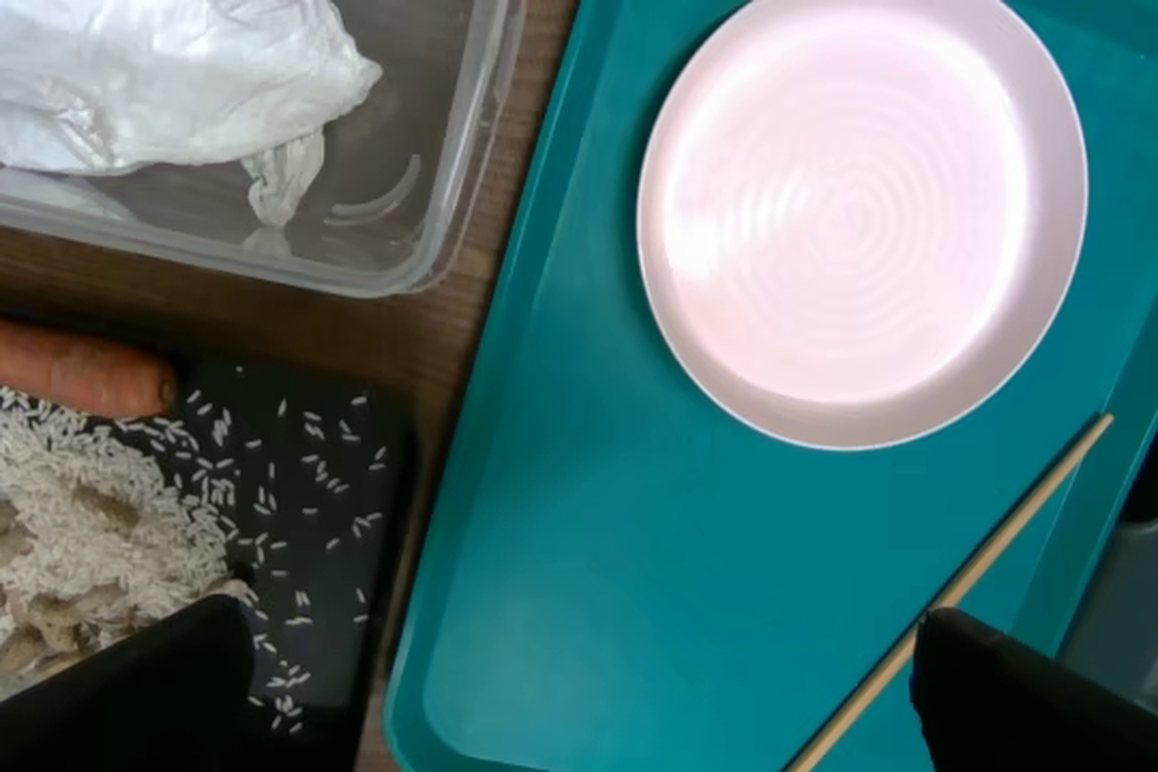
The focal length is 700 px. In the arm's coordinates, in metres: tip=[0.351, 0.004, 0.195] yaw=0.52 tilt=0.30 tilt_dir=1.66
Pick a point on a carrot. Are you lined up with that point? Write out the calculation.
Carrot: pixel (95, 376)
Going straight down, the gripper lands at: (520, 382)
Offset right in the picture ≈ -0.151 m
Offset up in the picture ≈ 0.008 m
Picture right, in the arm's axes = (cos(yaw), sin(yaw)) = (cos(0.52), sin(0.52)) = (0.868, 0.497)
Picture up, in the arm's axes = (-sin(yaw), cos(yaw)) = (-0.497, 0.868)
Move = offset right * picture right + offset up * picture up = -0.151 * (0.868, 0.497) + 0.008 * (-0.497, 0.868) = (-0.135, -0.068) m
Goal = tip + move = (0.351, 0.004) + (-0.135, -0.068) = (0.216, -0.064) m
Distance to move = sqrt((-0.135)^2 + (-0.068)^2) = 0.151 m
Lined up (within 0.02 m)? 0.151 >= 0.02, so no
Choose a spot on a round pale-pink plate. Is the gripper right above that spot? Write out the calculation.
Round pale-pink plate: pixel (863, 215)
Going straight down, the gripper lands at: (520, 382)
Offset right in the picture ≈ 0.141 m
Offset up in the picture ≈ 0.070 m
Picture right, in the arm's axes = (cos(yaw), sin(yaw)) = (cos(0.52), sin(0.52)) = (0.868, 0.497)
Picture up, in the arm's axes = (-sin(yaw), cos(yaw)) = (-0.497, 0.868)
Move = offset right * picture right + offset up * picture up = 0.141 * (0.868, 0.497) + 0.070 * (-0.497, 0.868) = (0.088, 0.131) m
Goal = tip + move = (0.351, 0.004) + (0.088, 0.131) = (0.439, 0.135) m
Distance to move = sqrt(0.088^2 + 0.131^2) = 0.158 m
Lined up (within 0.02 m)? 0.158 >= 0.02, so no
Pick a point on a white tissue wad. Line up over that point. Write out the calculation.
White tissue wad: pixel (114, 86)
Going straight down, the gripper lands at: (520, 382)
Offset right in the picture ≈ -0.129 m
Offset up in the picture ≈ 0.103 m
Picture right, in the arm's axes = (cos(yaw), sin(yaw)) = (cos(0.52), sin(0.52)) = (0.868, 0.497)
Picture up, in the arm's axes = (-sin(yaw), cos(yaw)) = (-0.497, 0.868)
Move = offset right * picture right + offset up * picture up = -0.129 * (0.868, 0.497) + 0.103 * (-0.497, 0.868) = (-0.163, 0.025) m
Goal = tip + move = (0.351, 0.004) + (-0.163, 0.025) = (0.188, 0.029) m
Distance to move = sqrt((-0.163)^2 + 0.025^2) = 0.165 m
Lined up before the move (within 0.02 m)? 0.165 >= 0.02, so no
